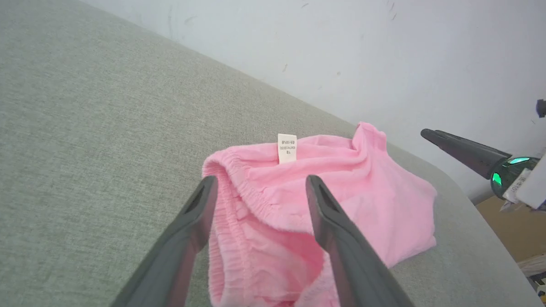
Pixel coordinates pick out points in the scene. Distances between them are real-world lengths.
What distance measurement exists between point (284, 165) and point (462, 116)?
2.390 ft

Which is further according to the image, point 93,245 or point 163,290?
point 93,245

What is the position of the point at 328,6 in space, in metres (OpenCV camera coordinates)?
(0.111, -0.297, 0.448)

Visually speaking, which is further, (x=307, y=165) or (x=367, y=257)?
(x=307, y=165)

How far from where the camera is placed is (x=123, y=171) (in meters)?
0.16

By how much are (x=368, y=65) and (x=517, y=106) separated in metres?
0.51

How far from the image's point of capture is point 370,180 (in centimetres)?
27.7

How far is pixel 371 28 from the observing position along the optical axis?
1.580 ft

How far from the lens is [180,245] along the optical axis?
6.9cm

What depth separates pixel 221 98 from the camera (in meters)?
0.27

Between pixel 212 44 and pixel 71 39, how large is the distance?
30.6cm

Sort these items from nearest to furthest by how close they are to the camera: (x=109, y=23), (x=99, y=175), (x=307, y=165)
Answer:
1. (x=99, y=175)
2. (x=307, y=165)
3. (x=109, y=23)

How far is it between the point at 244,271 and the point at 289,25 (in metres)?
0.48

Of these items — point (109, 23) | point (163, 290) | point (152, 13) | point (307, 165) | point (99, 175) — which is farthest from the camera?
point (152, 13)

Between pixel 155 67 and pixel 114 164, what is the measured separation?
5.85 inches

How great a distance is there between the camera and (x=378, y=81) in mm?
572

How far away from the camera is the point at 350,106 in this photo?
2.050 feet

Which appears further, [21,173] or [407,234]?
[407,234]

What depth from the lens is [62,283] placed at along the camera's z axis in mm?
111

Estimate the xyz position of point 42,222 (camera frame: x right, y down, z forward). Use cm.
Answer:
(-12.8, 3.9, 12.0)

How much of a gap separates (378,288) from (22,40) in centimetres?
32.7

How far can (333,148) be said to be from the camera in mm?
287

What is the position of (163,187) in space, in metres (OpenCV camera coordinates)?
(-0.080, 0.025, 0.163)
